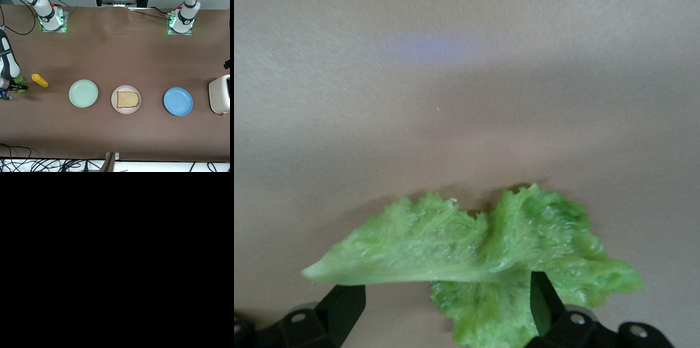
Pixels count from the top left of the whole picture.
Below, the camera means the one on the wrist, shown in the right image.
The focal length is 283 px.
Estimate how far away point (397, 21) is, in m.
0.127
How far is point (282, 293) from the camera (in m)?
0.171
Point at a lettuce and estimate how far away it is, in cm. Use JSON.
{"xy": [474, 250], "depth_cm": 14.2}
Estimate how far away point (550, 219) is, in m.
0.159
